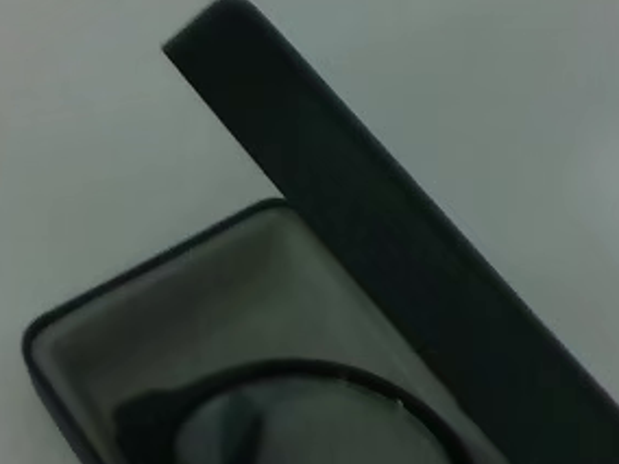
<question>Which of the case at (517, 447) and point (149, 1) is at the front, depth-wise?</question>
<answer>the case at (517, 447)</answer>
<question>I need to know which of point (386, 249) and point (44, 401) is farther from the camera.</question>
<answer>point (44, 401)</answer>
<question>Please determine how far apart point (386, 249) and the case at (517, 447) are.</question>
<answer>approximately 3.5 centimeters</answer>
